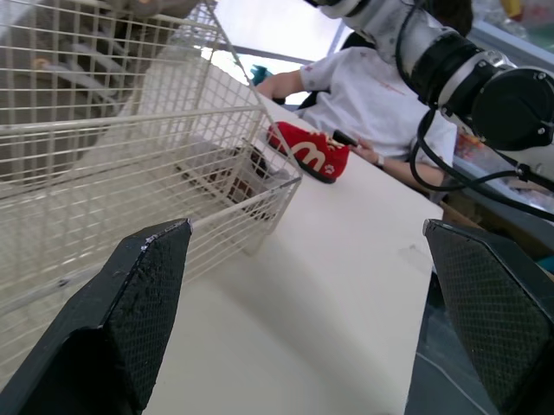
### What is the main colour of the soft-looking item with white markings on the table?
Red.

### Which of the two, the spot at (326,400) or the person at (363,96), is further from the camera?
person at (363,96)

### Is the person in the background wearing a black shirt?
No, it's white.

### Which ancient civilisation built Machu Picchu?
The Inca.

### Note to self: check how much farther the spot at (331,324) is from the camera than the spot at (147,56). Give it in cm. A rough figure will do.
6

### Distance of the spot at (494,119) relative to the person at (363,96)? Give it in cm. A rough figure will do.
81

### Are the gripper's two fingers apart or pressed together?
They are apart.

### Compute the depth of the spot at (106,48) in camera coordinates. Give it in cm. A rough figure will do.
25

